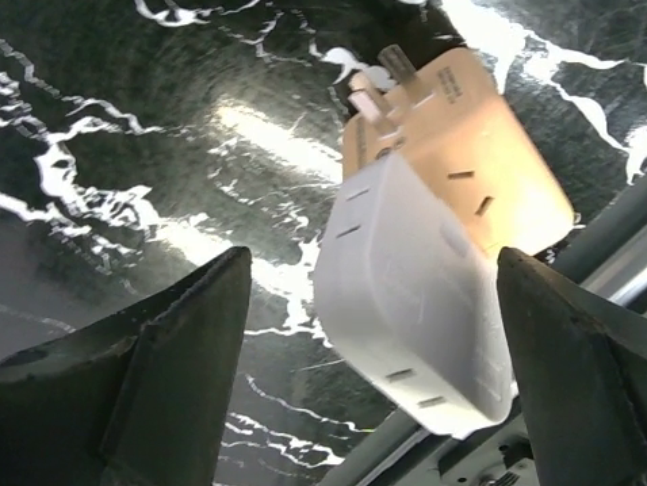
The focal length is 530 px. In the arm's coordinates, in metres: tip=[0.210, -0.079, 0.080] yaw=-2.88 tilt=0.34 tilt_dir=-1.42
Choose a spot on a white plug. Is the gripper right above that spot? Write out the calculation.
White plug: pixel (405, 287)
Going straight down, the gripper lands at: (372, 261)
Error right in the image ~ 0.007 m
Error up in the image ~ 0.016 m, after correcting for the viewing angle (in raw pixels, the point is below the landing spot)
Image right, in the arm's axes = (cos(yaw), sin(yaw)) = (cos(-2.88), sin(-2.88)) = (-0.966, -0.259)
Image up, in the arm's axes = (-sin(yaw), cos(yaw)) = (0.259, -0.966)
Move = error right * image right + error up * image up = 0.007 * (-0.966, -0.259) + 0.016 * (0.259, -0.966) = (-0.003, -0.017) m
New position = tip + move = (0.210, -0.079) + (-0.003, -0.017) = (0.207, -0.096) m
Distance to move = sqrt((-0.003)**2 + (-0.017)**2) = 0.017 m
Lined up (within 0.02 m)? 0.017 < 0.02, so yes
